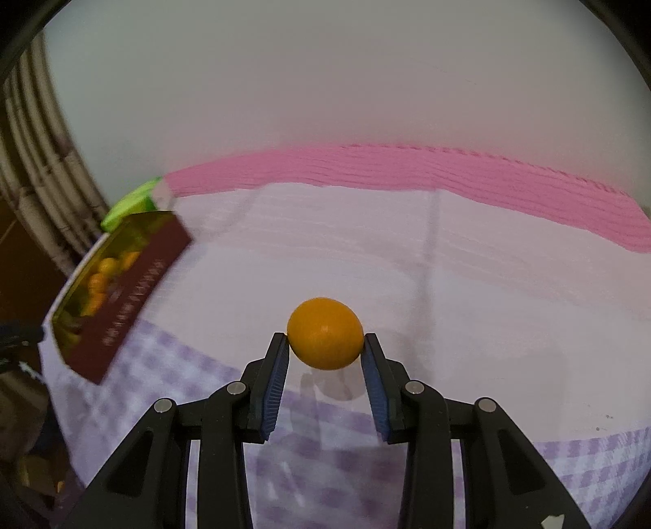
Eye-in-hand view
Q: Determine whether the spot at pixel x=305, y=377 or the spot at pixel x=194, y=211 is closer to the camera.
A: The spot at pixel x=305, y=377.
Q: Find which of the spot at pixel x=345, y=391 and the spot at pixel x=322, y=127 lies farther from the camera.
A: The spot at pixel x=322, y=127.
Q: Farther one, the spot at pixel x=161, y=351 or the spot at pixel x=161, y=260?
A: The spot at pixel x=161, y=260.
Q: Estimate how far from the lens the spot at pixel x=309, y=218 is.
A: 0.275 m.
